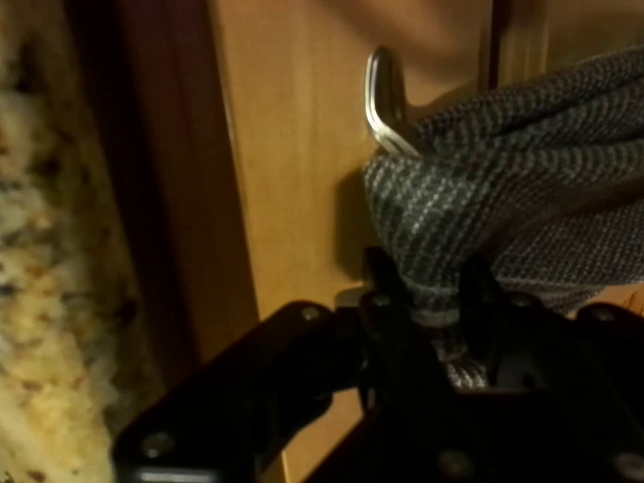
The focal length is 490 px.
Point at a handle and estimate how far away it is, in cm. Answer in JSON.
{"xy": [378, 111], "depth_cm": 15.5}
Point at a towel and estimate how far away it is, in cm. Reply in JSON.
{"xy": [560, 182], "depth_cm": 15.5}
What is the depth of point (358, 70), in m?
0.148
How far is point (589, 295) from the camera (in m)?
0.186
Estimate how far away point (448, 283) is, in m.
0.155
